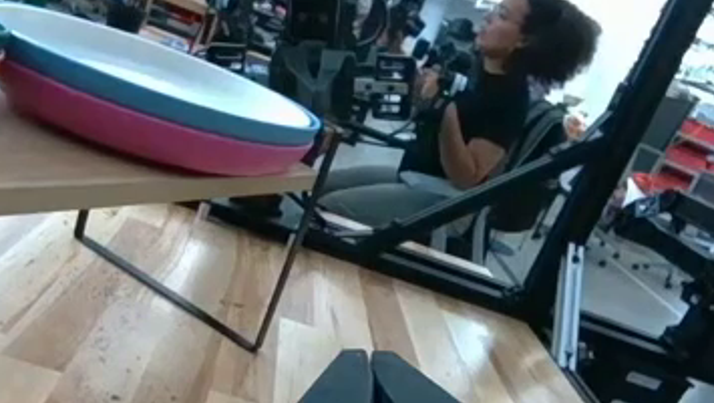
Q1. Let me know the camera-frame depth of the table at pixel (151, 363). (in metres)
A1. 0.420

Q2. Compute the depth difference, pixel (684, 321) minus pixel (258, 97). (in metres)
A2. 0.424

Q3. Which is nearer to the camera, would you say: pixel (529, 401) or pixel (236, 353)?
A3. pixel (236, 353)

